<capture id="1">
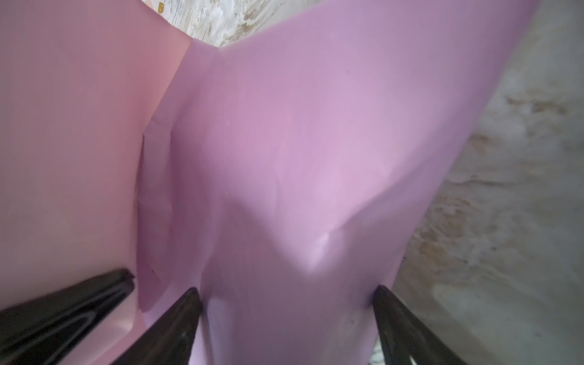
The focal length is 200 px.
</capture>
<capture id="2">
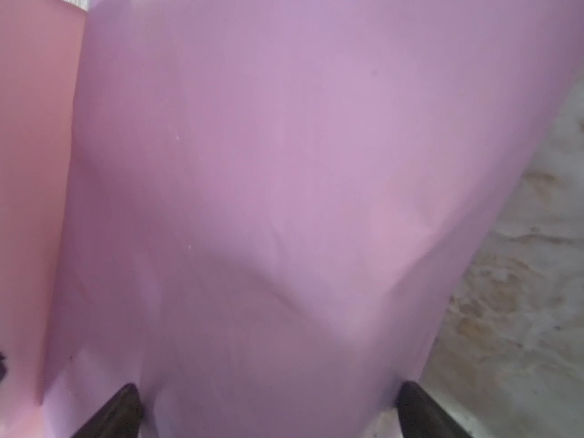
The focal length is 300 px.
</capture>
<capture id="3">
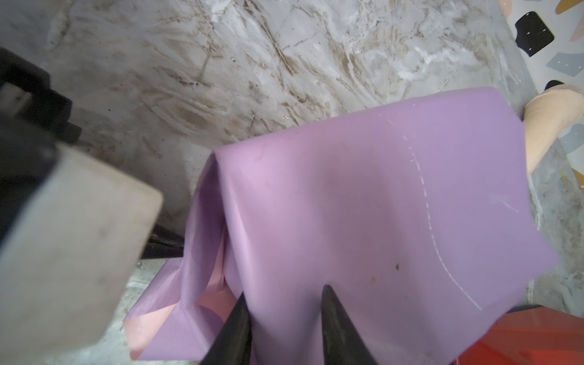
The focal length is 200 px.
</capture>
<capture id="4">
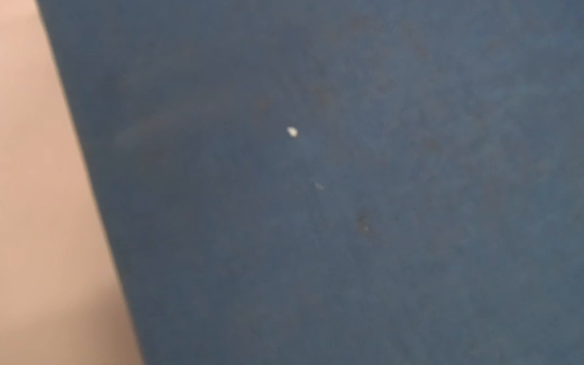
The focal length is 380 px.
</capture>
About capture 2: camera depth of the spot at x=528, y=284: 3.8 inches.
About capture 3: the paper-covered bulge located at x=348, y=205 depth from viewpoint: 3.8 inches.
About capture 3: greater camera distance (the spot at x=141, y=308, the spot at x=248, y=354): The spot at x=141, y=308.
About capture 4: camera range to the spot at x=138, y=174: 2.8 inches.
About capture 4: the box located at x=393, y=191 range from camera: 2.8 inches.
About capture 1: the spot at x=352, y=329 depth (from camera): 3.9 inches.
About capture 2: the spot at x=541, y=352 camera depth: 3.7 inches.
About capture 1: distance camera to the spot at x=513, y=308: 3.0 inches.
